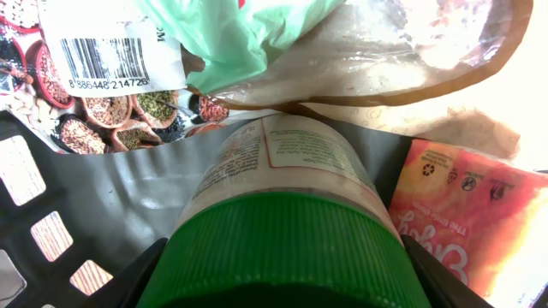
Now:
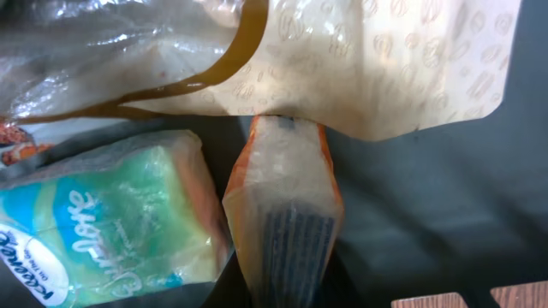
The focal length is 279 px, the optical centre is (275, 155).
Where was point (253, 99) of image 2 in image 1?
[412, 124]
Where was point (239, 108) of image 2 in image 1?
[394, 127]
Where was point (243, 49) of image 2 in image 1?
[440, 88]
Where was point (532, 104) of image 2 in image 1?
out of view
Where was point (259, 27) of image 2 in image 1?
[468, 78]
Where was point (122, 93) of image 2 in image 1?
[311, 96]
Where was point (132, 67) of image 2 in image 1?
[338, 79]
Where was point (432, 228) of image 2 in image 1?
hidden
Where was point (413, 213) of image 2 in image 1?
hidden
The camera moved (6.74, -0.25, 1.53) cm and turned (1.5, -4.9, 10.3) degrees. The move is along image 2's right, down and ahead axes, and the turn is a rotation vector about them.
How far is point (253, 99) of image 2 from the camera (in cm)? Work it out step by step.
In image 1: (412, 124)
Lens distortion: small
Corrected for the turn = (412, 124) rotated by (-1.5, 4.9, -10.3) degrees = (435, 103)
Parallax in x = 435 − 253 = 182 px
Pixels from centre = 435 − 275 = 160 px
Depth = (focal length × move right − pixels from centre × move ahead) ÷ parallax = (279 × 6.74 − 160 × 1.53) ÷ 182 = (1880.46 − 244.8) ÷ 182 = 1635.66 ÷ 182 = 9.0 cm
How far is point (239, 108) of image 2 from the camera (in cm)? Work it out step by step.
In image 1: (394, 127)
Lens distortion: small
Corrected for the turn = (394, 127) rotated by (-1.5, 4.9, -10.3) degrees = (416, 110)
Parallax in x = 416 − 239 = 177 px
Pixels from centre = 416 − 275 = 141 px
Depth = (focal length × move right − pixels from centre × move ahead) ÷ parallax = (279 × 6.74 − 141 × 1.53) ÷ 177 = (1880.46 − 215.73) ÷ 177 = 1664.73 ÷ 177 = 9.4 cm
